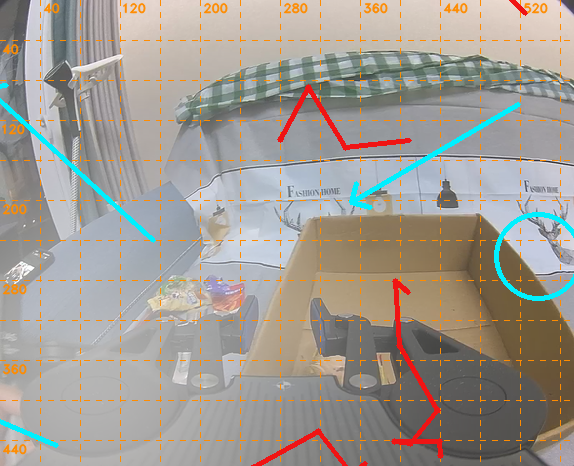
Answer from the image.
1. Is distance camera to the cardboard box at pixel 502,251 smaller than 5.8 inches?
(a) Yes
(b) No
b
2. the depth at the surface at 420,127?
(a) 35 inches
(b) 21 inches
b
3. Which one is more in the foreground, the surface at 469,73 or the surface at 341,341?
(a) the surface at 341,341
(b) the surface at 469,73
a
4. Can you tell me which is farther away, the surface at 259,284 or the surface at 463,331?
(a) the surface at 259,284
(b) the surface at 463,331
a
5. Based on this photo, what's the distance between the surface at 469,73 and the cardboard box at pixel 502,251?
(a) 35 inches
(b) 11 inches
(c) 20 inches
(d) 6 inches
c
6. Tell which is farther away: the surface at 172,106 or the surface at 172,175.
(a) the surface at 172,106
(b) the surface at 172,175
a
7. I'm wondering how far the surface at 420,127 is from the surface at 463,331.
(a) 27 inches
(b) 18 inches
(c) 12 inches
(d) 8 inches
b
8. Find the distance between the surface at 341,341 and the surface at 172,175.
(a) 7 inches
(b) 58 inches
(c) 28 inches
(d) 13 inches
c
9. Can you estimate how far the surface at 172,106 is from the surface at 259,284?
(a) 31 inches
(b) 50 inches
a
